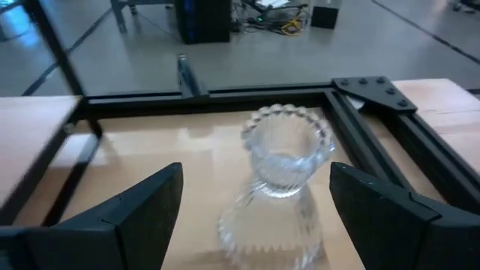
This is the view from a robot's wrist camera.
Query: Should you shift left or right to be lined up with the black frame rail located at (225,101)?
Result: left
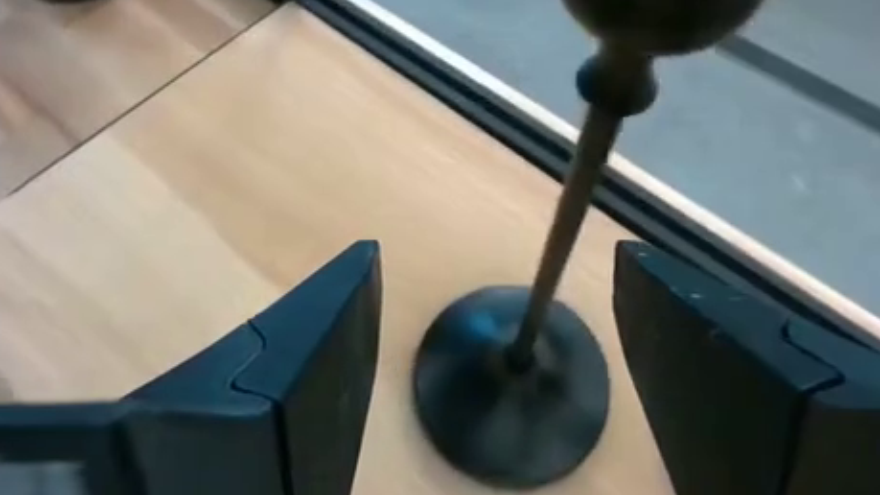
Query: Should you shift left or right to be lined up with the black candle stick holder located at (510,382)?
Result: right
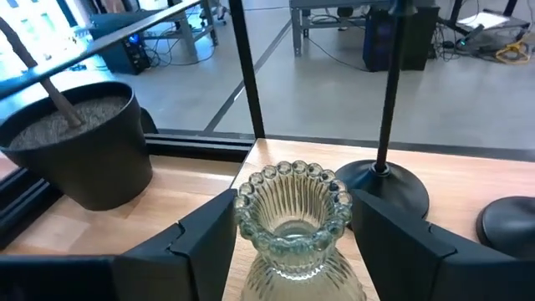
Query: Should you shift left or right to be lined up with the plant pot located at (75,143)?
Result: left
